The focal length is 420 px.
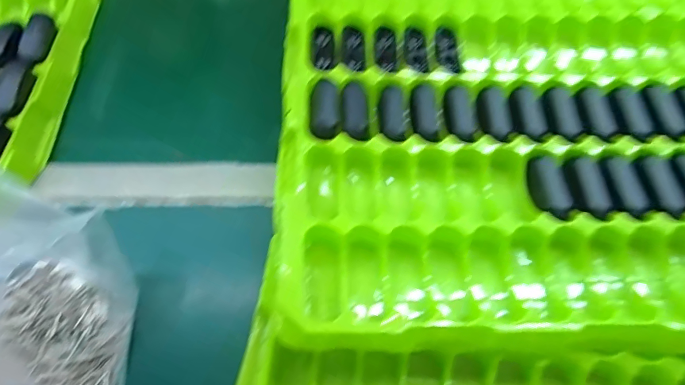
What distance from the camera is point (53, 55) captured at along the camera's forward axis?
44.1 cm

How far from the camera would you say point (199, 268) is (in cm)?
36.2

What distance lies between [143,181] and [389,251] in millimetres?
260

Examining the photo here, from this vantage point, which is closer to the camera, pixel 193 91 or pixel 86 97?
pixel 86 97

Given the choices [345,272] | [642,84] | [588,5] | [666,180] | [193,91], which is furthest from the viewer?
[193,91]

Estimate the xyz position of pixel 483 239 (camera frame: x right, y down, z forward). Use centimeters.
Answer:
(10.6, 3.6, 31.5)

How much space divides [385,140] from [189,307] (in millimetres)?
218

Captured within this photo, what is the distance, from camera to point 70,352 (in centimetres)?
29.9

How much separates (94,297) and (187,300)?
68 mm

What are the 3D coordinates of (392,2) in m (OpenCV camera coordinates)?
(0.051, -0.195, 0.427)

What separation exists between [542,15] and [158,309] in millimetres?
448

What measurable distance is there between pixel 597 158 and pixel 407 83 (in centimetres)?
17.6

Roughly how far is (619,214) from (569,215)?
0.132 feet

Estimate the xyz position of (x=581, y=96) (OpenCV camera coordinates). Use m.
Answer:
(0.222, -0.089, 0.389)

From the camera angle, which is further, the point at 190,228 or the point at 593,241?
the point at 190,228

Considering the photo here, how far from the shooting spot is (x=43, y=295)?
31.8 centimetres

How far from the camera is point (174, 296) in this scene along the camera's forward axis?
1.122 ft

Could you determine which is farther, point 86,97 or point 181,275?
point 86,97

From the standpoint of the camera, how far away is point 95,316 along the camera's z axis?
1.029ft

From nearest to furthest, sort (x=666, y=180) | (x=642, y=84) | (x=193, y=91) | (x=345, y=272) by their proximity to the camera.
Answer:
(x=345, y=272) < (x=666, y=180) < (x=642, y=84) < (x=193, y=91)

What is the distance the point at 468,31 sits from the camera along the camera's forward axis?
0.417 m

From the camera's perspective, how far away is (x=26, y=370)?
0.947 feet

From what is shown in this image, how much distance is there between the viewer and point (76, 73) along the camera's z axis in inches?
17.93
